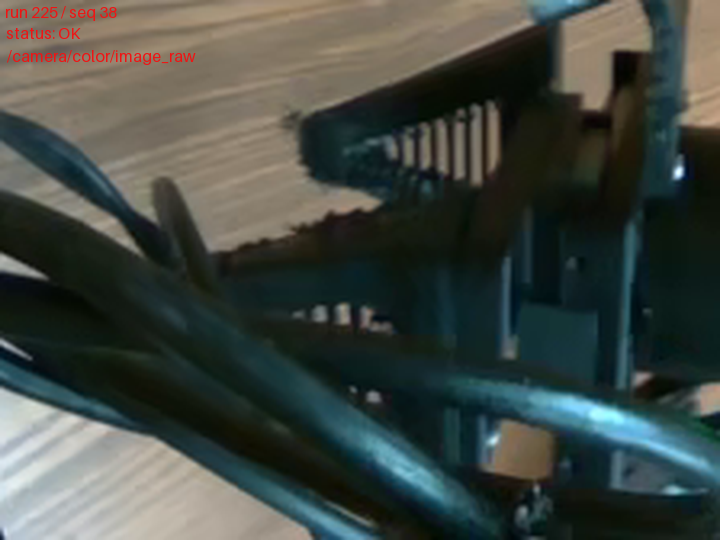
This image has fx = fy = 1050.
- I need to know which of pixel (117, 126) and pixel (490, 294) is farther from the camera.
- pixel (117, 126)
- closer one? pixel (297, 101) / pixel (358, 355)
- Pixel (358, 355) is the nearer one.
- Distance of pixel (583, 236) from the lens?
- About 0.183 m.
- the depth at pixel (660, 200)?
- That's 0.206 m.
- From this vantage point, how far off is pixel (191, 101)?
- Maybe 0.404 m.
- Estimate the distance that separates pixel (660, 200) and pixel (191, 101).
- That's roughly 0.239 m.
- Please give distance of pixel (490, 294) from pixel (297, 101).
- Around 0.277 m.
